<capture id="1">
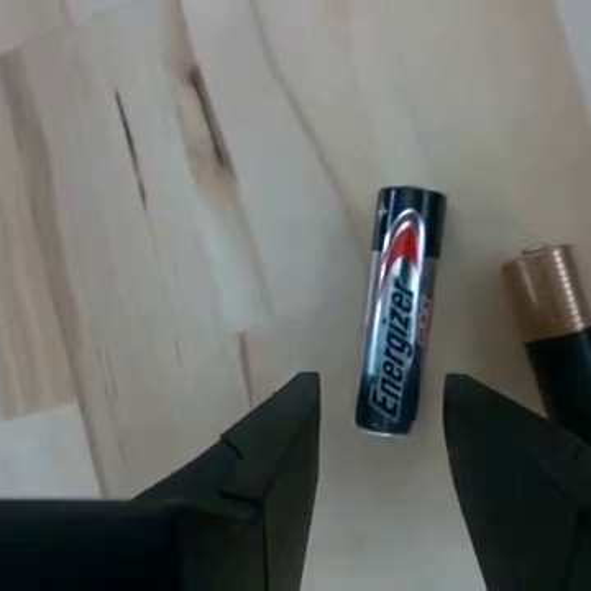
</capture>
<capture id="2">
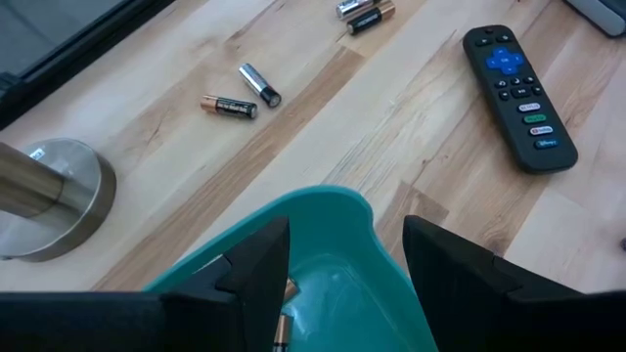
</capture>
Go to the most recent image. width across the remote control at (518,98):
4.2 cm
